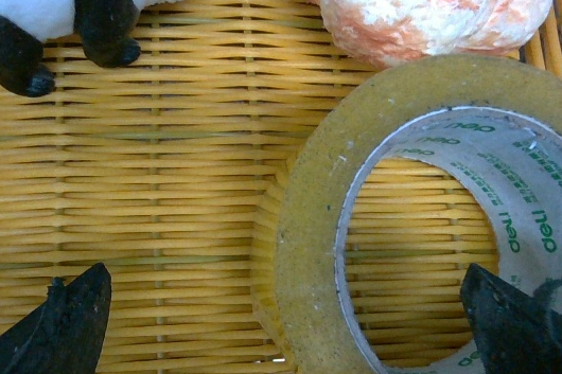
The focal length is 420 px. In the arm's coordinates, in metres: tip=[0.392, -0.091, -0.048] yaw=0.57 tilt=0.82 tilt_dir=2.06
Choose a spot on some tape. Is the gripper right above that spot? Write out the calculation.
Tape: pixel (313, 249)
Going straight down, the gripper lands at: (285, 279)
Gap right in the picture ≈ 0.005 m
Gap up in the picture ≈ 0.006 m
Picture right, in the arm's axes = (cos(yaw), sin(yaw)) = (cos(0.57), sin(0.57)) = (0.842, 0.540)
Picture up, in the arm's axes = (-sin(yaw), cos(yaw)) = (-0.540, 0.842)
Move = gap right × picture right + gap up × picture up = 0.005 × (0.842, 0.540) + 0.006 × (-0.540, 0.842) = (0.001, 0.008) m
Goal = tip + move = (0.392, -0.091) + (0.001, 0.008) = (0.393, -0.083) m
Length of the move = √(0.001² + 0.008²) = 0.008 m
Lined up (within 0.02 m)? 0.008 < 0.02, so yes
